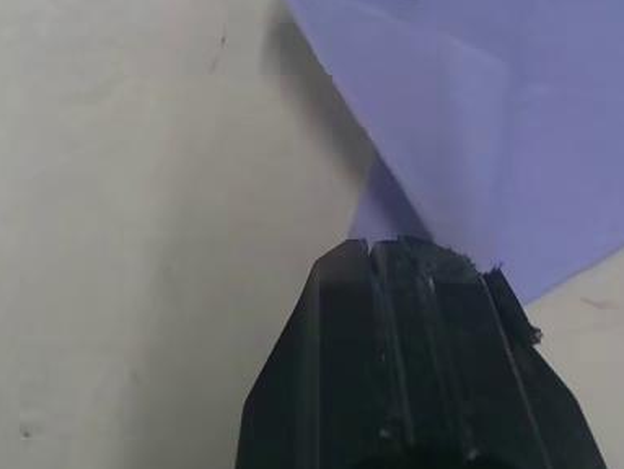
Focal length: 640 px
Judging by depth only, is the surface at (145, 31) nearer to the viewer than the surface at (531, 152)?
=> No
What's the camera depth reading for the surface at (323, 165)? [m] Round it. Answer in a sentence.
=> The estimated depth of the surface at (323, 165) from the camera is 0.11 meters.
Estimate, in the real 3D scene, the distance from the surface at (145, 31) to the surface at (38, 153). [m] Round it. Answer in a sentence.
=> distance from the surface at (145, 31) to the surface at (38, 153) is roughly 0.04 meters
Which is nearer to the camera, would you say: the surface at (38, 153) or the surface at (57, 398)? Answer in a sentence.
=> Between the surface at (38, 153) and the surface at (57, 398), the one closer to the camera is the surface at (57, 398).
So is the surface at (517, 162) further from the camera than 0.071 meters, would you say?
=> Yes
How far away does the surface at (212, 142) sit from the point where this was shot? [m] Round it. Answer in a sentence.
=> The surface at (212, 142) appears at a camera distance of 0.12 meters.
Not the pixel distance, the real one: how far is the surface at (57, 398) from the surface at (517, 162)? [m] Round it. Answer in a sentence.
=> The actual distance between the surface at (57, 398) and the surface at (517, 162) is close to 0.08 meters.
